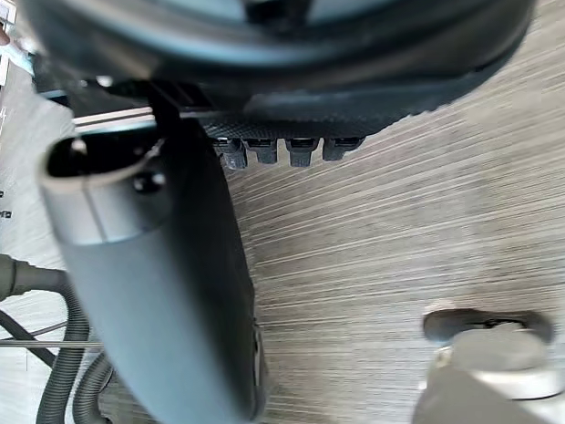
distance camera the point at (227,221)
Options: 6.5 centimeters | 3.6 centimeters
6.5 centimeters

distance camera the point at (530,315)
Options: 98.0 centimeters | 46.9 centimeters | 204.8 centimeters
46.9 centimeters

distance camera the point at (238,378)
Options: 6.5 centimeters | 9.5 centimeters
6.5 centimeters

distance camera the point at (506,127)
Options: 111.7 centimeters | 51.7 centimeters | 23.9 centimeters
51.7 centimeters

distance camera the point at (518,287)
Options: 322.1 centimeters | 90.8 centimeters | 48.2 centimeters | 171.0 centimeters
48.2 centimeters

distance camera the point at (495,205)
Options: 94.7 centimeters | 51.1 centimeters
51.1 centimeters

